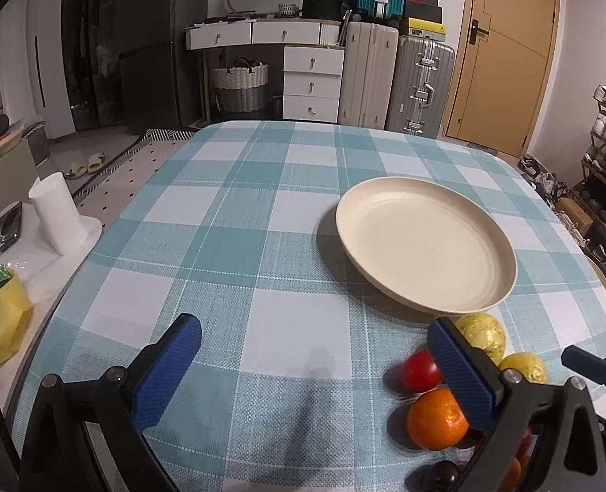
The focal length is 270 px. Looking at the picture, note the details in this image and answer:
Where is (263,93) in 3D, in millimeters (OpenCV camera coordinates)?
(-261, -973, 1533)

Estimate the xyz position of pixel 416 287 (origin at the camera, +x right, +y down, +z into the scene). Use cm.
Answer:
(10.0, 3.8, 22.4)

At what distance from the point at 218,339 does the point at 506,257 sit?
0.288m

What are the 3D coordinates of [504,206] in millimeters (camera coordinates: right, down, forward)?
(319, -60, 342)

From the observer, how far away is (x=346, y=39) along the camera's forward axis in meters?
1.179

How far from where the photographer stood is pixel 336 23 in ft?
3.799

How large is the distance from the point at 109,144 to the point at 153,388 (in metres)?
2.238

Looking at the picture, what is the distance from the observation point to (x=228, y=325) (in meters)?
0.195

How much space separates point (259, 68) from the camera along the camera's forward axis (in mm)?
1382

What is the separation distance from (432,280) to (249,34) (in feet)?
5.339

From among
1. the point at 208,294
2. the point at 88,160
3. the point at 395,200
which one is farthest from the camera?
the point at 88,160

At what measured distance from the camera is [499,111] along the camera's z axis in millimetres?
1636

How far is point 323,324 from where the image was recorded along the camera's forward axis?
0.200 m

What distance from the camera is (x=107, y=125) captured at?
5.655 ft

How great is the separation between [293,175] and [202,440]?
0.318m

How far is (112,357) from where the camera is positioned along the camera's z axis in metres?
0.161

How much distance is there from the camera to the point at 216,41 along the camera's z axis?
1.210 m

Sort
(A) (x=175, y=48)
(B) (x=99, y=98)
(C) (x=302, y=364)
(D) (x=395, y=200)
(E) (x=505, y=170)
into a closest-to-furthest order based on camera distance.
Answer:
(C) (x=302, y=364) → (D) (x=395, y=200) → (E) (x=505, y=170) → (A) (x=175, y=48) → (B) (x=99, y=98)

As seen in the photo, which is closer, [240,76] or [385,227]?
[385,227]

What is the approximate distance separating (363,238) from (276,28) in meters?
1.536

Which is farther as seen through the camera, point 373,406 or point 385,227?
point 385,227

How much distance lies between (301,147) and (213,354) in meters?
0.354
